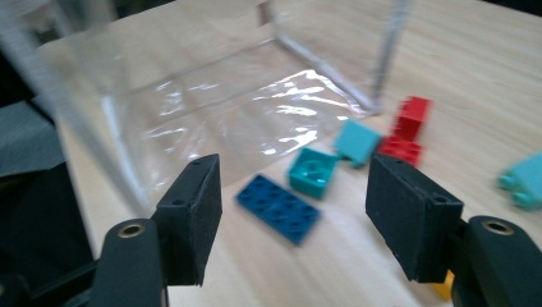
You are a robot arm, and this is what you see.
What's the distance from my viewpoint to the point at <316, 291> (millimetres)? 182
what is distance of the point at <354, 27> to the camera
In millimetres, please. 404
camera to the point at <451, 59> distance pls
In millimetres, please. 336
